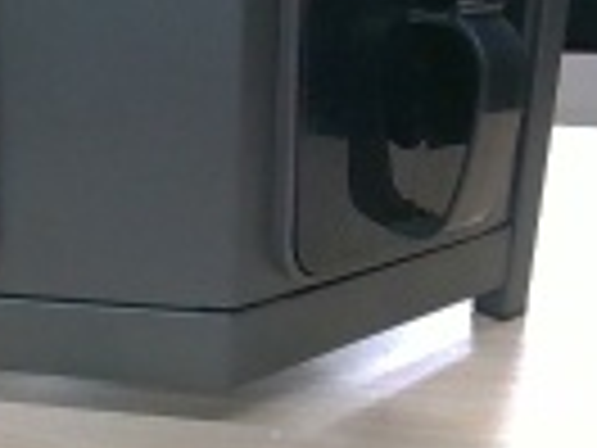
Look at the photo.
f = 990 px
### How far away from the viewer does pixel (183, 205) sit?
It's about 17.1 centimetres away.

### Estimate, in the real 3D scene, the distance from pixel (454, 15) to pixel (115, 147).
Roughly 6.4 centimetres in a straight line.

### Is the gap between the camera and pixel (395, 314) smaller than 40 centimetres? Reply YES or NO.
YES.

